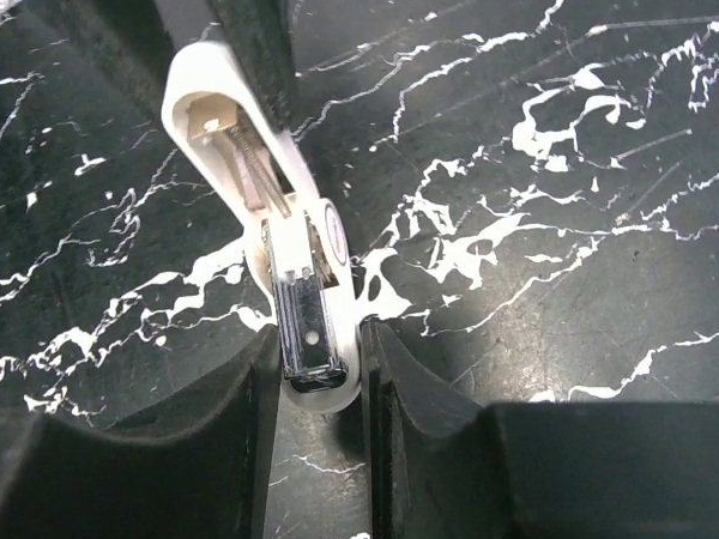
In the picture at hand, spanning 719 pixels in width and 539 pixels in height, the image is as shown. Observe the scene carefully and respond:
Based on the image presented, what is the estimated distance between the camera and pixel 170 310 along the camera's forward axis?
0.200 metres

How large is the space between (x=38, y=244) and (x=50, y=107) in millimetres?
68

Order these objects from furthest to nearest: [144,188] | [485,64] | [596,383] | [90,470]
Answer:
[144,188] > [485,64] > [596,383] > [90,470]

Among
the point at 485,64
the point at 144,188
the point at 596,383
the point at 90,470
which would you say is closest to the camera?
the point at 90,470

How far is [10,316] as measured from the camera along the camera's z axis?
0.216 m

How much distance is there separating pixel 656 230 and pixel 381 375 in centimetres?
12.6

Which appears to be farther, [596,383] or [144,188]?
[144,188]

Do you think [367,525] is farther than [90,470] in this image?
Yes

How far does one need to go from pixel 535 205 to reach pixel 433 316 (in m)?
0.056

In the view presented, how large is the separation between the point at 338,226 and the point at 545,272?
77mm

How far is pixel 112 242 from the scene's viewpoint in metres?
0.209

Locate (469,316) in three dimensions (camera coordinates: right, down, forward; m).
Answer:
(0.041, 0.018, 0.176)

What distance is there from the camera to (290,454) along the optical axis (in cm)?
18.2

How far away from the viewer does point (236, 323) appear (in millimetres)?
193

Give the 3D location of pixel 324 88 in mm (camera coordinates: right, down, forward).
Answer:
(-15, -76, 198)

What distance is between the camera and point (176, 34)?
0.216 m

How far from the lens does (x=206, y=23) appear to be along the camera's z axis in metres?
0.213

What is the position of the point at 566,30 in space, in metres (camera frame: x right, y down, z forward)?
(0.079, -0.091, 0.182)

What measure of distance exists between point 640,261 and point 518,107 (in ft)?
0.237

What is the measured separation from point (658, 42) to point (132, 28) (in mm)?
177

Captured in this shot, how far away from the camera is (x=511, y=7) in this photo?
0.613 feet

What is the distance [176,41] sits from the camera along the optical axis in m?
0.216

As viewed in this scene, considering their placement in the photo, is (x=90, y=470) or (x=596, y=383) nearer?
(x=90, y=470)
